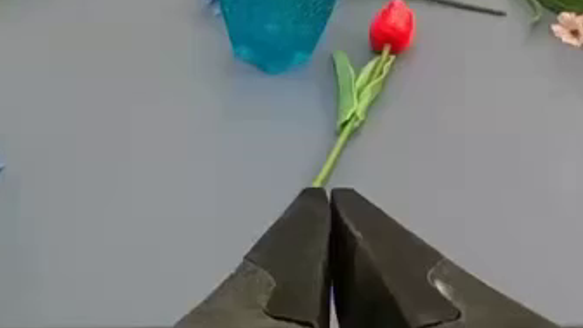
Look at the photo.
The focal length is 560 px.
less depth (the point at (x=519, y=264) vs the point at (x=377, y=151)): the point at (x=519, y=264)
less depth (the point at (x=323, y=219) vs the point at (x=49, y=143)): the point at (x=323, y=219)
less depth (the point at (x=176, y=30) vs the point at (x=56, y=155)): the point at (x=56, y=155)
the point at (x=127, y=221) z distance from camera: 270 millimeters
direct distance the point at (x=377, y=151)–the point at (x=519, y=264): 98 millimeters
